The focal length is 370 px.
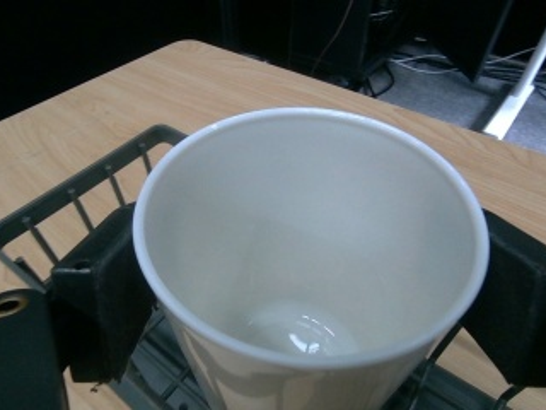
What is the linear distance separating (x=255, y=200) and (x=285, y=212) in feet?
0.038

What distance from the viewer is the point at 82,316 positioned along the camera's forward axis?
65mm

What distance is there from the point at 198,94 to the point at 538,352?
391 millimetres

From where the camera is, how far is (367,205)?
100 mm

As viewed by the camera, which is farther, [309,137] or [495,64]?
[495,64]

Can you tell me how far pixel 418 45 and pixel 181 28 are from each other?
1.342m

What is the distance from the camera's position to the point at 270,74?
17.34 inches

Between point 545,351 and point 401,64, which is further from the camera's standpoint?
point 401,64

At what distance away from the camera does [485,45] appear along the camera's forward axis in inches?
54.66

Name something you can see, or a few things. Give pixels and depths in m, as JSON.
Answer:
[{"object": "white cup", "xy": [311, 257], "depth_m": 0.121}]

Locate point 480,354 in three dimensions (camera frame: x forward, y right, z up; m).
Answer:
(0.206, 0.113, -0.082)

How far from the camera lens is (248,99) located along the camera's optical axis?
1.306 feet

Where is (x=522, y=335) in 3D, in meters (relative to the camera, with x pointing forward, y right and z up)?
(0.068, 0.045, -0.024)

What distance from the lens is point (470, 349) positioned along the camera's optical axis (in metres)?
0.209

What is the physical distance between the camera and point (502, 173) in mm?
316

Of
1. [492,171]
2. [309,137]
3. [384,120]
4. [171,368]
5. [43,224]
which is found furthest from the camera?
[384,120]

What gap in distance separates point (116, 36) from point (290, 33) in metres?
0.707

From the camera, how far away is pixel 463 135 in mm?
354
